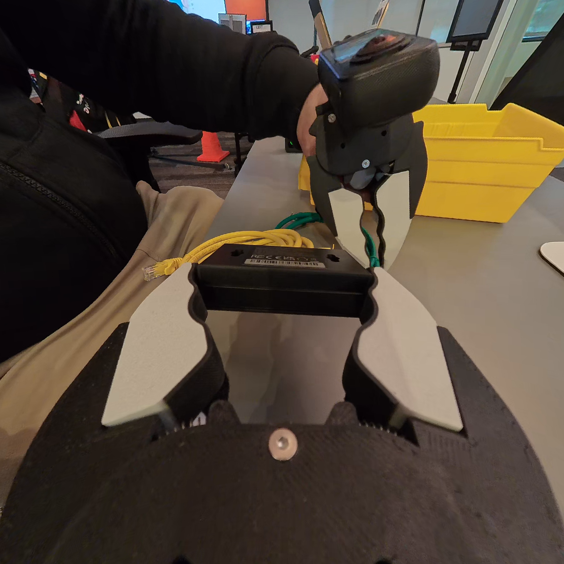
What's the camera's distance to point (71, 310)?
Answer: I'd say 24cm.
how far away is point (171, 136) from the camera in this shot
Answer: About 44cm from the camera.
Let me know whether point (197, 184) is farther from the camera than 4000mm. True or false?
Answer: False.
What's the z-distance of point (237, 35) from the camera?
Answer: Approximately 25cm.
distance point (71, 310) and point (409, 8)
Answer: Just about 551cm.
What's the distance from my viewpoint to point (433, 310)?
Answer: The camera is 22cm from point (433, 310).
